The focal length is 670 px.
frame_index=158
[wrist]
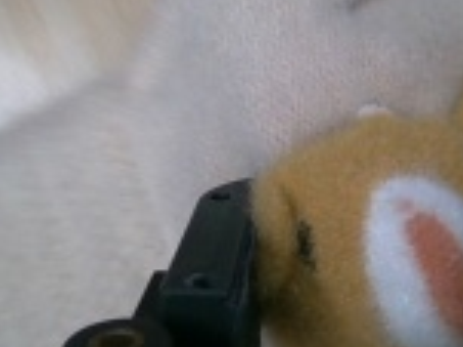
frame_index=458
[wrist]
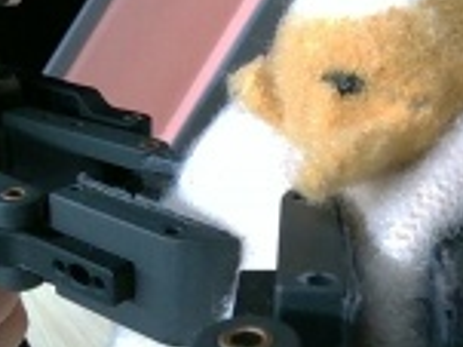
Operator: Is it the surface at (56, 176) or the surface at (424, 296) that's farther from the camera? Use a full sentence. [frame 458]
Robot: Ranking the surface at (56, 176) and the surface at (424, 296) by depth, the farther comes out as the surface at (56, 176).
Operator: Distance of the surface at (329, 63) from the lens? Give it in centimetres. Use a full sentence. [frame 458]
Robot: Looking through the camera, the surface at (329, 63) is about 8.6 cm away.
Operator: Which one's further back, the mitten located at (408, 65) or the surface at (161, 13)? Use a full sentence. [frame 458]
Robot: For the mitten located at (408, 65) versus the surface at (161, 13), the deeper object is the surface at (161, 13).
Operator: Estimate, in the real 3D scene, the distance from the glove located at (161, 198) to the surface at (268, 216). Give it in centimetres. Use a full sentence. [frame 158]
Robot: The surface at (268, 216) lies at a distance from the glove located at (161, 198) of about 5.9 cm.
